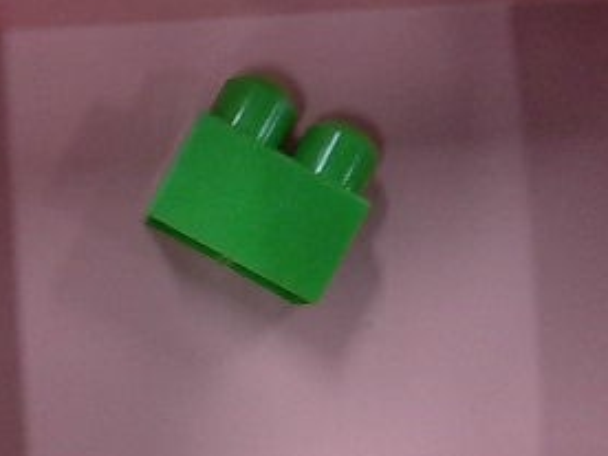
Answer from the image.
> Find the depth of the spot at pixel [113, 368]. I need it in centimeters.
34.8
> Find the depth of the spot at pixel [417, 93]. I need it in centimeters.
37.4
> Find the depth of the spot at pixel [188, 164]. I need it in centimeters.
32.5
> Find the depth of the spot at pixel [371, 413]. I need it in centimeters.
36.5
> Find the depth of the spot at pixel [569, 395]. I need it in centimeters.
37.9
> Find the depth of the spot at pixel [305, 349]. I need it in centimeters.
36.2
